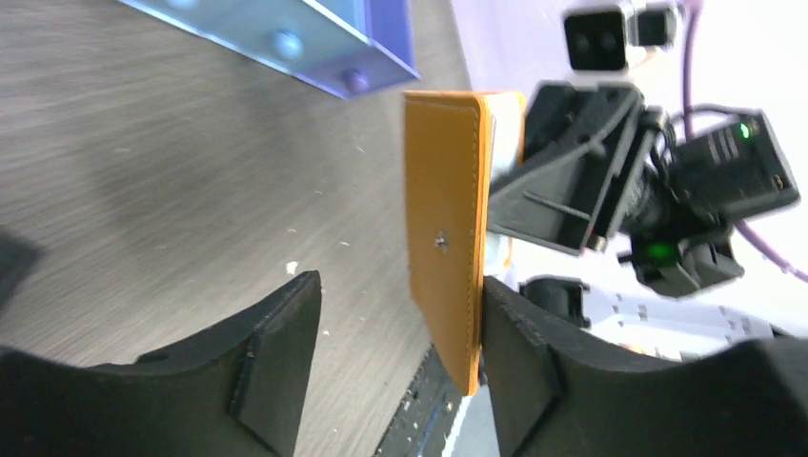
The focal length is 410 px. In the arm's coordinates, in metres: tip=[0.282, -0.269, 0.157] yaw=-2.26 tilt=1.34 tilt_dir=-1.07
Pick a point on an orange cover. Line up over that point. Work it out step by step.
Orange cover: at (447, 116)
Where the gripper would land: (172, 299)
Error right in the picture ≈ -0.016 m (measured in the arm's xy plane; from this camera angle, the point appears right of the landing spot)
Error up in the picture ≈ 0.049 m
Picture right, in the arm's axes = (cos(yaw), sin(yaw)) = (cos(-2.26), sin(-2.26)) = (-0.636, -0.772)
Picture up, in the arm's axes = (-sin(yaw), cos(yaw)) = (0.772, -0.636)
Move = error right × picture right + error up × picture up = -0.016 × (-0.636, -0.772) + 0.049 × (0.772, -0.636) = (0.048, -0.019) m
New position = tip + move = (0.282, -0.269) + (0.048, -0.019) = (0.330, -0.288) m
Distance to move = √(0.048² + (-0.019)²) = 0.052 m
Lined up before moving (within 0.02 m)? 0.052 ≥ 0.02, so no
